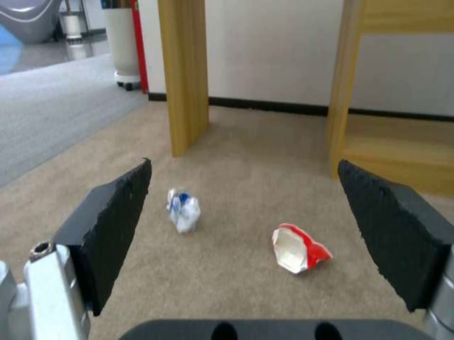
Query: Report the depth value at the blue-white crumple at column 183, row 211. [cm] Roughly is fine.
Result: 68 cm
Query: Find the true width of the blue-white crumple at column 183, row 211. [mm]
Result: 98 mm
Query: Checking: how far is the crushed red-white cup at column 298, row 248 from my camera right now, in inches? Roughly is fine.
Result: 22 in
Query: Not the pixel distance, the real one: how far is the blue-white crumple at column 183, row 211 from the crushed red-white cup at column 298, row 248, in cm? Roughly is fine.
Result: 33 cm
